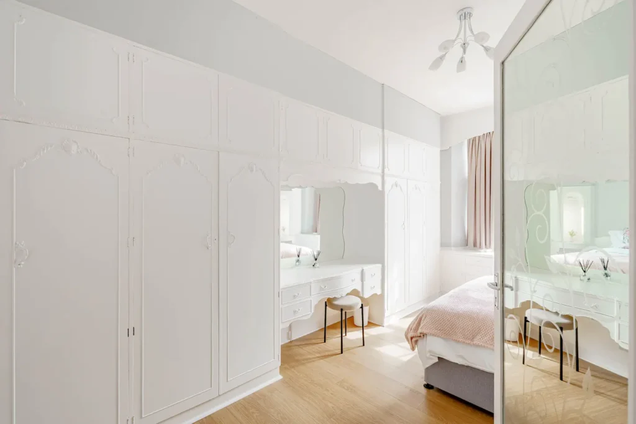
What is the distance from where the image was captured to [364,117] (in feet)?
11.8

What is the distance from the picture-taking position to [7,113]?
1472mm

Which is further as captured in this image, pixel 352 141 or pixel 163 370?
pixel 352 141

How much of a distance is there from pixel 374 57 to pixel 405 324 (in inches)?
121

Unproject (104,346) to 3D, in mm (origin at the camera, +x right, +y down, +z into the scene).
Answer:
(-1180, 742, 1757)

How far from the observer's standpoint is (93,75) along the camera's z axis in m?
1.72

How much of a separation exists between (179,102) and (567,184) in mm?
2090

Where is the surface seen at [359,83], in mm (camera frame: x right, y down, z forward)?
(469, -1438, 3553)

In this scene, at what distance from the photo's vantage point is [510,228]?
1.52m

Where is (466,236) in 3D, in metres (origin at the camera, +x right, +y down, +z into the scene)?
(2.52, 0.41, 5.41)

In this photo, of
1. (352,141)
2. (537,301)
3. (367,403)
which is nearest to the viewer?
(537,301)

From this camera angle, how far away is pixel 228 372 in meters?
2.31

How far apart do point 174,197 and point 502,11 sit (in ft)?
9.22

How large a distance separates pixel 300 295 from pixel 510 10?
2.86 m

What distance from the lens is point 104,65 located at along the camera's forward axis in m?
1.75

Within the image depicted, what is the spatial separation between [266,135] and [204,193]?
720mm

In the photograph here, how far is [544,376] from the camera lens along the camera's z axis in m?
1.25

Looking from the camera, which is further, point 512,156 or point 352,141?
point 352,141

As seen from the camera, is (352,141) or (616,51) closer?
(616,51)

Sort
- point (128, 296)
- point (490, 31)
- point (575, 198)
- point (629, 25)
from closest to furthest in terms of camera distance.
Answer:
point (629, 25) → point (575, 198) → point (128, 296) → point (490, 31)

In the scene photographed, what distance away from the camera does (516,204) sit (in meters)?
1.46

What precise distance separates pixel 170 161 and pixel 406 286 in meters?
3.34

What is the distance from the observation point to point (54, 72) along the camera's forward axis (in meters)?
1.59
